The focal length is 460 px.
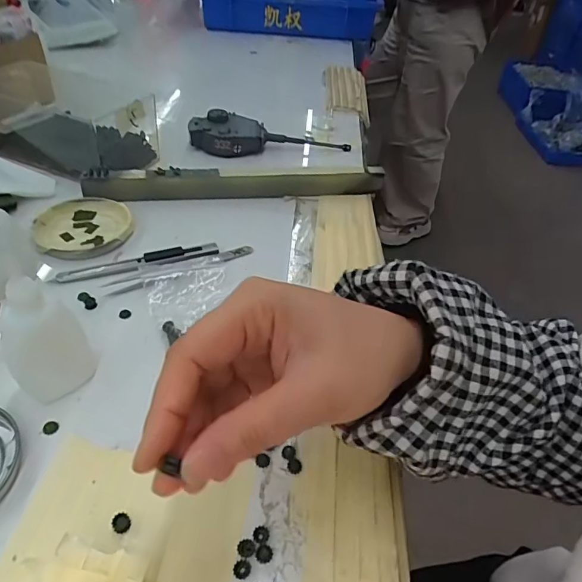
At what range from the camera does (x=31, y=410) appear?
0.275m

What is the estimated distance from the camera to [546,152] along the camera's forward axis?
2.454m

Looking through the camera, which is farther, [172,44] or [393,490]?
[172,44]

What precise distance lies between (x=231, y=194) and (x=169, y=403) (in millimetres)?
330

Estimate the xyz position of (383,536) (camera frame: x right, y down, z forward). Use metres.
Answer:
(0.048, 0.128, 0.241)

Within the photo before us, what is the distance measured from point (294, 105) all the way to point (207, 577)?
107.9cm

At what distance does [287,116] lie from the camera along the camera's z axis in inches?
46.23

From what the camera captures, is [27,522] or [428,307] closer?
[428,307]

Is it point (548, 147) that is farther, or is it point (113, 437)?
point (548, 147)

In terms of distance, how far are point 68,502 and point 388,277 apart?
0.203m

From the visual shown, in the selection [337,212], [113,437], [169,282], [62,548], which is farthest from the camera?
[337,212]

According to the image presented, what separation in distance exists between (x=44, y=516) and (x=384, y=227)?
1.674 meters

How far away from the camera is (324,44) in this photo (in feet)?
3.271

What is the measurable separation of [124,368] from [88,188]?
0.209m

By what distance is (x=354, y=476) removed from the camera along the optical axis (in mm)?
260

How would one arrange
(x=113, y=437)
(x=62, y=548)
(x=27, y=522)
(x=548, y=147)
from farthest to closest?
1. (x=548, y=147)
2. (x=113, y=437)
3. (x=27, y=522)
4. (x=62, y=548)

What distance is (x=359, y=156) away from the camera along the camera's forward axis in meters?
0.572

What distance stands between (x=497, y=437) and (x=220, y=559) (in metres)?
0.163

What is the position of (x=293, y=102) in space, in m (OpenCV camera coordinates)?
(0.006, -0.456, 1.115)

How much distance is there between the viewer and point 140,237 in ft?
1.347

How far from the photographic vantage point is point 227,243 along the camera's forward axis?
0.411 m

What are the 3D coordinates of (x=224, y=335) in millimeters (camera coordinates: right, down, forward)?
(-26, 18, 183)

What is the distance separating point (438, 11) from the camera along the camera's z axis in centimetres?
118.1
